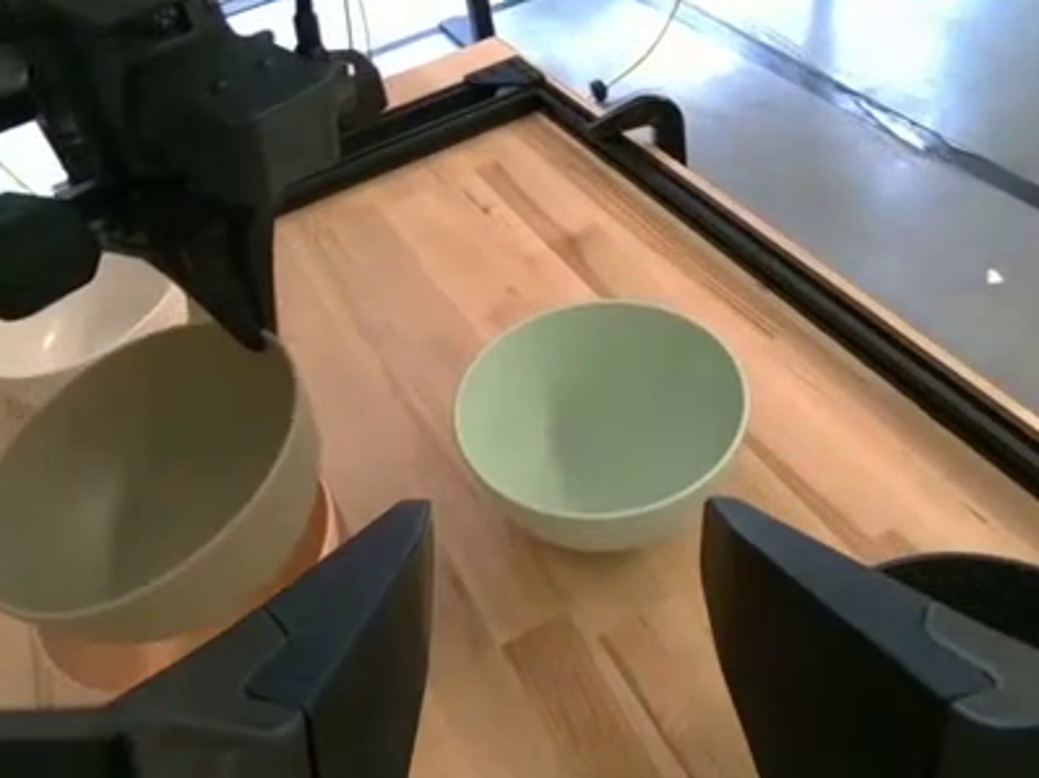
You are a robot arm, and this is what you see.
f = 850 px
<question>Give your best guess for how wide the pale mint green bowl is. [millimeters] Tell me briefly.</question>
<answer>I'd put it at 146 millimetres.</answer>
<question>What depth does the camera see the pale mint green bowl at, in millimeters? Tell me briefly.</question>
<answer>The camera is 505 millimetres from the pale mint green bowl.</answer>
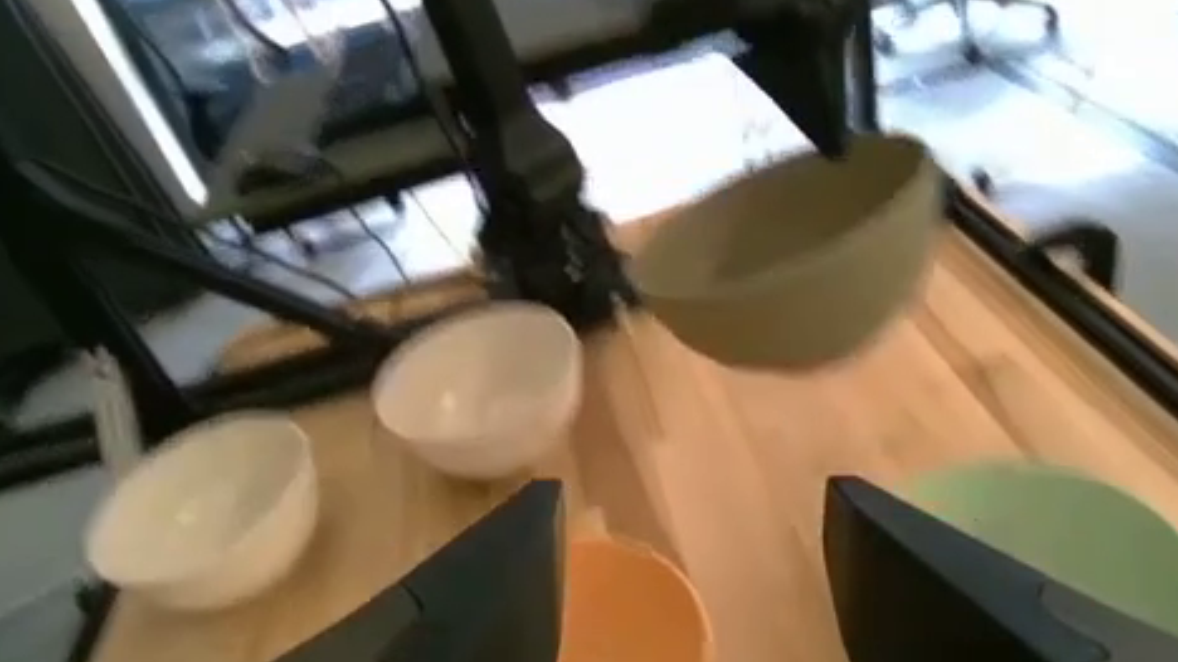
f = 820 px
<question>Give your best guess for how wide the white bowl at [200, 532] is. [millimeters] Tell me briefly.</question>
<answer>I'd put it at 144 millimetres.</answer>
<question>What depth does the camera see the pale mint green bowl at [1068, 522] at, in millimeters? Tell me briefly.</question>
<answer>The camera is 408 millimetres from the pale mint green bowl at [1068, 522].</answer>
